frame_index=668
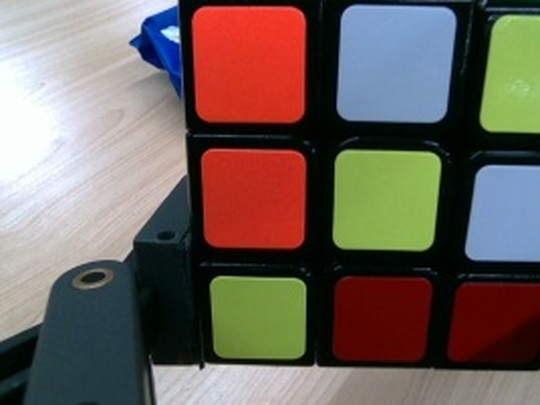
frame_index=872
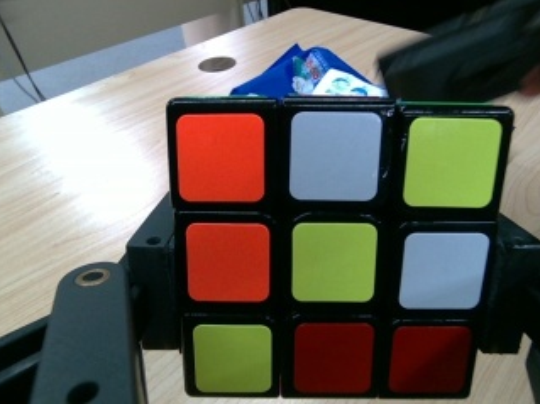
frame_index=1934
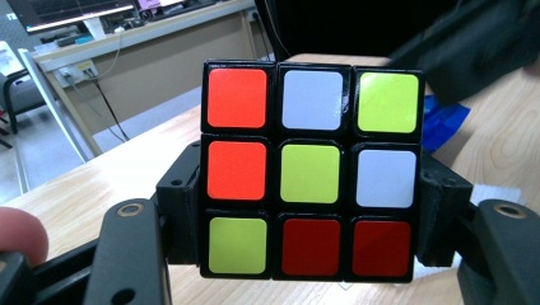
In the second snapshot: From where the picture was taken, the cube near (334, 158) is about 6.6 centimeters away.
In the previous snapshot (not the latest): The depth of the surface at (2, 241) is 26.6 centimeters.
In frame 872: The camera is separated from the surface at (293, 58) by 34.0 centimeters.
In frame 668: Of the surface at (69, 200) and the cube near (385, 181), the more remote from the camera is the surface at (69, 200).
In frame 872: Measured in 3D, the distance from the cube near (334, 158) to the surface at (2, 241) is 28.8 centimeters.
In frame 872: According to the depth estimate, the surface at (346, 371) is 7.7 centimeters from the camera.
